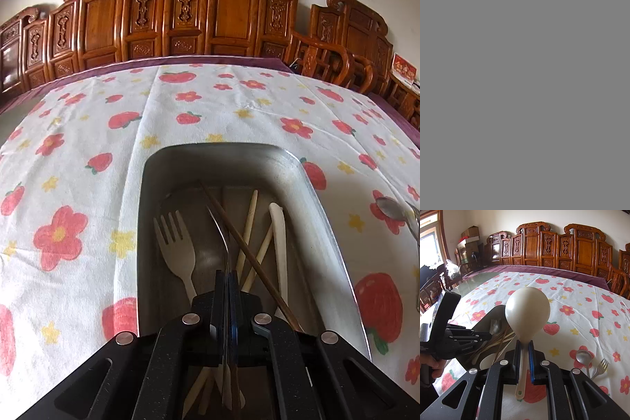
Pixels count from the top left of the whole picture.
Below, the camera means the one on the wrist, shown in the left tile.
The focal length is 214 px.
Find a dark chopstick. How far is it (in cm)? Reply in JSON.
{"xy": [244, 246], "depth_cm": 16.0}
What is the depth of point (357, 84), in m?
0.643
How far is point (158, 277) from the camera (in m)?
0.147
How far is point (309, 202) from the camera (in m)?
0.151
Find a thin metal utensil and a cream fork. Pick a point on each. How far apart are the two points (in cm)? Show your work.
Thin metal utensil: pixel (222, 234), depth: about 17.4 cm
Cream fork: pixel (175, 246), depth: about 15.9 cm
Difference across the image: about 3.7 cm
Depth difference = 17.4 - 15.9 = 1.5 cm
Total distance = sqrt(difference across the image^2 + depth difference^2) = sqrt(3.7^2 + 1.5^2) = 4.0 cm
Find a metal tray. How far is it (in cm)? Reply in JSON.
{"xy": [326, 227], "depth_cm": 13.2}
